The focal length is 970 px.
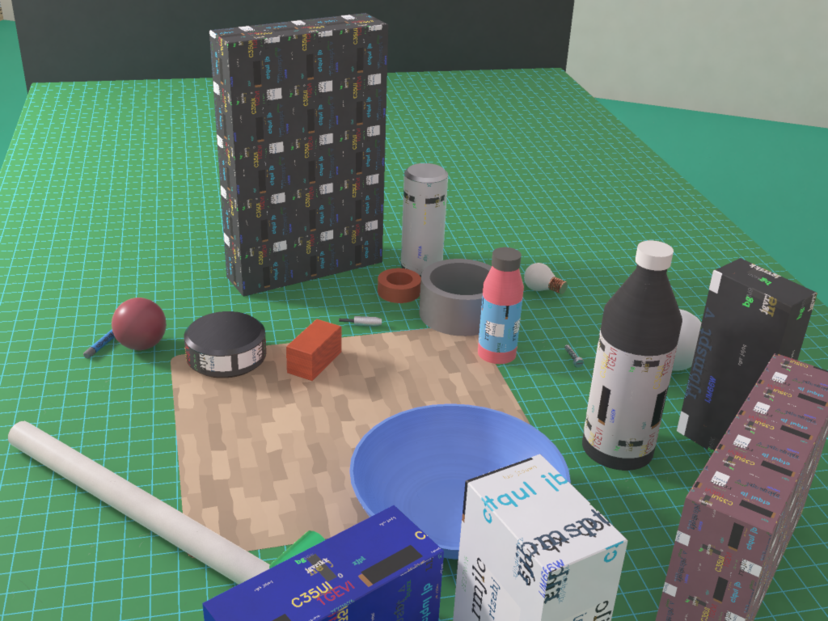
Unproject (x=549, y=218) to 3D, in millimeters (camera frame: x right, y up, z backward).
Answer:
(192, 130, -1370)

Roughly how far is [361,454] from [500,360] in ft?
0.835

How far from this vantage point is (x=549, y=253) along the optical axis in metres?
1.279

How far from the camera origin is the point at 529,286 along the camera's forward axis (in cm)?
118.2

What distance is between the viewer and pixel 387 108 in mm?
1733

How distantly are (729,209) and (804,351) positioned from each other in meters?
2.098

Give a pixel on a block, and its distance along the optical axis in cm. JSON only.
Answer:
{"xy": [314, 349], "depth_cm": 99.8}

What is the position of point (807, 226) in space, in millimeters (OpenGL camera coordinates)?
(1224, 263, -3005)

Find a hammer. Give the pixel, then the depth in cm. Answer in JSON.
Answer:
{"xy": [149, 507], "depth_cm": 80.6}

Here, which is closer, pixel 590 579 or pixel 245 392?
pixel 590 579

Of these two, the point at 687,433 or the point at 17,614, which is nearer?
the point at 17,614

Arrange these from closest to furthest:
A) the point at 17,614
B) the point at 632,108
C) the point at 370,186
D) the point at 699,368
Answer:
the point at 17,614
the point at 699,368
the point at 370,186
the point at 632,108

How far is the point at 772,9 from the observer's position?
3.625m

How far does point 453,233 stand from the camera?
1.318 meters

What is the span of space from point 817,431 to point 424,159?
0.925 metres

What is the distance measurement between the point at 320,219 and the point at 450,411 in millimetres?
356

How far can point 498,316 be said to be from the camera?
40.16 inches

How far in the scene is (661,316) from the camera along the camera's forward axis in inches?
32.66

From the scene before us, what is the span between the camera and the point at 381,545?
2.243 ft
